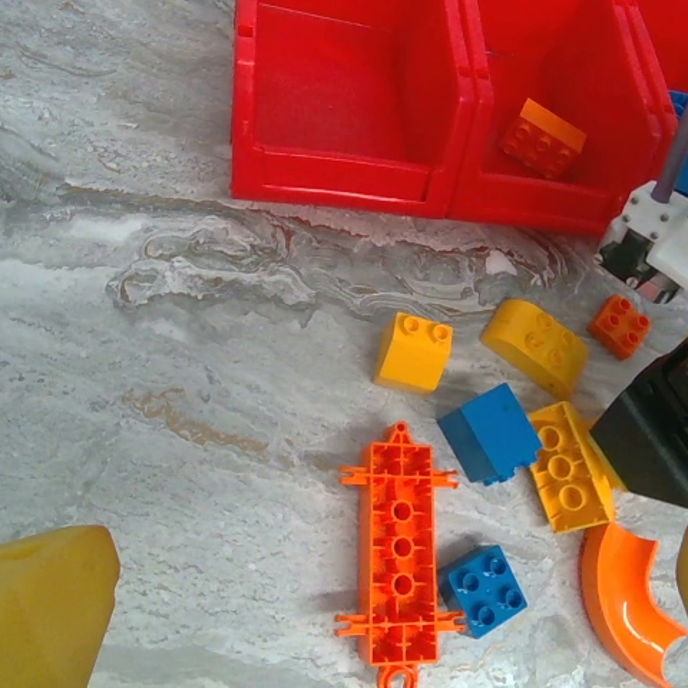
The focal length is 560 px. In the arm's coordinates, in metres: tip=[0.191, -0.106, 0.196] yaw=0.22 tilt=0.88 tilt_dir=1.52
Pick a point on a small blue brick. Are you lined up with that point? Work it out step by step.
Small blue brick: at (489, 433)
Where the gripper would land, going straight down: (271, 568)
Error right in the image: about 0.098 m
Error up in the image: about 0.063 m
Image right, in the arm's axes = (cos(yaw), sin(yaw)) = (cos(0.22), sin(0.22)) = (0.976, 0.218)
Image up, in the arm's axes = (-sin(yaw), cos(yaw)) = (-0.218, 0.976)
Move = error right * image right + error up * image up = 0.098 * (0.976, 0.218) + 0.063 * (-0.218, 0.976) = (0.082, 0.083) m
Target = tip + move = (0.191, -0.106) + (0.082, 0.083) = (0.273, -0.023) m
Length of the move = sqrt(0.082^2 + 0.083^2) = 0.117 m
Lined up (within 0.02 m)? 0.117 >= 0.02, so no
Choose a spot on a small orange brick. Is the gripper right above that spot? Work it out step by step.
Small orange brick: at (619, 328)
Where the gripper would land, going straight down: (271, 568)
Error right in the image: about 0.206 m
Error up in the image: about 0.143 m
Image right, in the arm's axes = (cos(yaw), sin(yaw)) = (cos(0.22), sin(0.22)) = (0.976, 0.218)
Image up, in the arm's axes = (-sin(yaw), cos(yaw)) = (-0.218, 0.976)
Move = error right * image right + error up * image up = 0.206 * (0.976, 0.218) + 0.143 * (-0.218, 0.976) = (0.170, 0.184) m
Target = tip + move = (0.191, -0.106) + (0.170, 0.184) = (0.361, 0.078) m
Length of the move = sqrt(0.170^2 + 0.184^2) = 0.251 m
Lined up (within 0.02 m)? 0.251 >= 0.02, so no
